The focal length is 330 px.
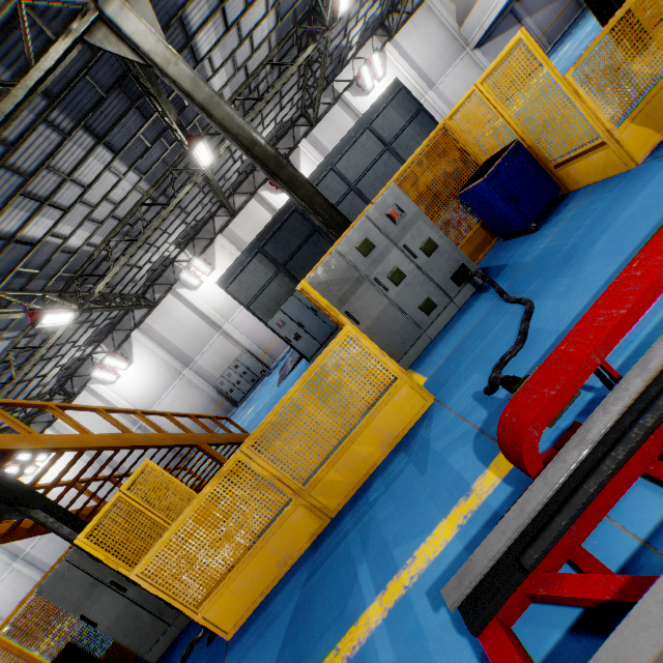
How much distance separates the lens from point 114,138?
32.5 ft

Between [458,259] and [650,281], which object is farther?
[458,259]

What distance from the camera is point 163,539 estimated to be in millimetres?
3943

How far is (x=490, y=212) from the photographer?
220 inches

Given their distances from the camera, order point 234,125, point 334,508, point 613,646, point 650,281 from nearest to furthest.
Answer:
point 613,646
point 650,281
point 334,508
point 234,125

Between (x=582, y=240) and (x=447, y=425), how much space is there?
2846mm

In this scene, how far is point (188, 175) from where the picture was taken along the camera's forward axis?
15.0 m

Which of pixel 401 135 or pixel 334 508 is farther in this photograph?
pixel 401 135

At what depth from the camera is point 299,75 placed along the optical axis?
660 inches

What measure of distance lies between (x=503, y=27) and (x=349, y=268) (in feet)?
91.3

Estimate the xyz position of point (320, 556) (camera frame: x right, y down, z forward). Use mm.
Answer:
(-127, 2623, 3859)

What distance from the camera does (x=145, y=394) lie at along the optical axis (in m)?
21.2

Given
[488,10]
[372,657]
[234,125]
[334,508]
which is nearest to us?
[372,657]

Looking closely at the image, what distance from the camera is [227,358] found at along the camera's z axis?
2170 cm

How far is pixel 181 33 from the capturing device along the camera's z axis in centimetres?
919

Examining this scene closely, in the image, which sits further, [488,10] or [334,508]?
[488,10]

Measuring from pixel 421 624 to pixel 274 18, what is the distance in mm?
16735

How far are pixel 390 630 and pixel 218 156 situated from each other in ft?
49.8

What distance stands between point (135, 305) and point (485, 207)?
18.3m

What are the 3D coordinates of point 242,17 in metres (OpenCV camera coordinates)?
(-2.82, -10.00, 10.55)

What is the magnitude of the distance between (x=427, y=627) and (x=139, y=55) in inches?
359

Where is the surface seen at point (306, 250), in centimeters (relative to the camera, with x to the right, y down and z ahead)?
(-94, -301, 1229)

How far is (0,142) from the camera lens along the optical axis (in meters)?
7.25
